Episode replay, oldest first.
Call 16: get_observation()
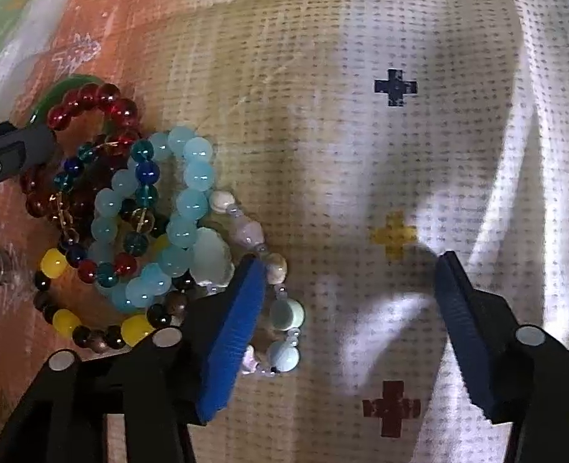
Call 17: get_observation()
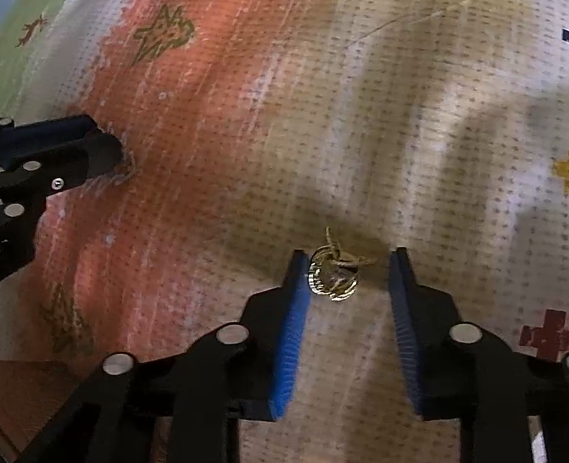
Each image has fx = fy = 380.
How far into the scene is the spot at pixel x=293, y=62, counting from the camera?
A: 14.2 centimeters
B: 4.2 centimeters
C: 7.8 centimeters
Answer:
A
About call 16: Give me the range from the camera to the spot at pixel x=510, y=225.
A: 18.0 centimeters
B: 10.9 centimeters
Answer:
B
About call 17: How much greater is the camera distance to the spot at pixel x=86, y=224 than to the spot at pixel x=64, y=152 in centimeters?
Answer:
2.8 centimeters
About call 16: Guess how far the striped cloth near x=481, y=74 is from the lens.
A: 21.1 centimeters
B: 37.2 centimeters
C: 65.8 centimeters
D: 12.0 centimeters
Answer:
D
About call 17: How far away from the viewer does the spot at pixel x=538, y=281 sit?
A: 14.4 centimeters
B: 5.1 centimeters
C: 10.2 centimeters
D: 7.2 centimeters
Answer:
C
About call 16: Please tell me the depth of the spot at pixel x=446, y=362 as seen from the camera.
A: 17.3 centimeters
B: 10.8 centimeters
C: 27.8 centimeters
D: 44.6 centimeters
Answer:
B
